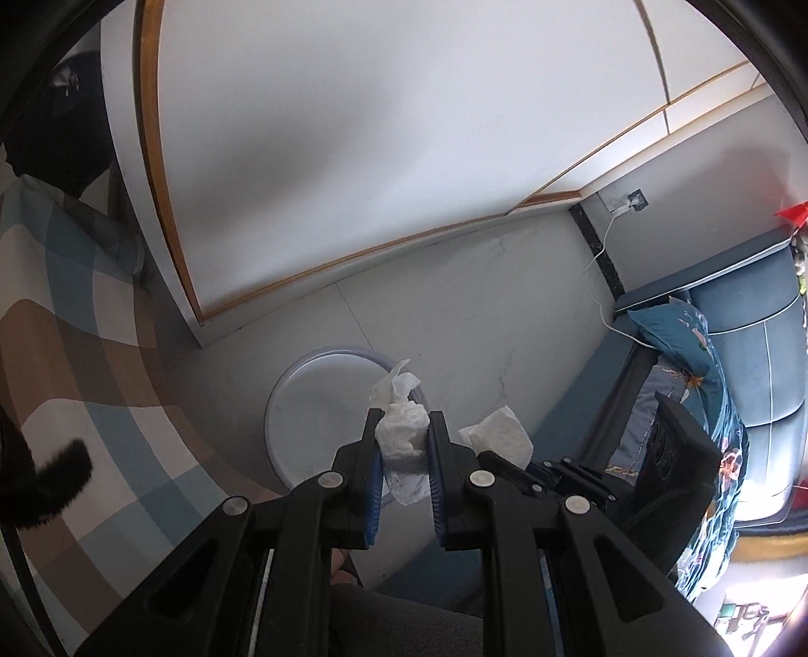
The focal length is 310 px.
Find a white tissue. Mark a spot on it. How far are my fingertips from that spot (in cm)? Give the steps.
Where the fingertips would meet: at (402, 425), depth ≈ 13.1 cm
White tissue: at (402, 427), depth ≈ 9.8 cm
Ahead = object depth − fingertip depth = 9.8 − 13.1 = -3.3 cm
Right of the fingertips ≈ 0.0 cm
Down from the fingertips ≈ -0.8 cm
Total distance = √(ahead² + right² + down²) = √((-3.3)² + 0.0² + (-0.8)²) = 3.4 cm
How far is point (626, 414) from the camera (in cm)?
53.4
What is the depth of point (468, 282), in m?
0.790
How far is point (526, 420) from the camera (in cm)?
77.4
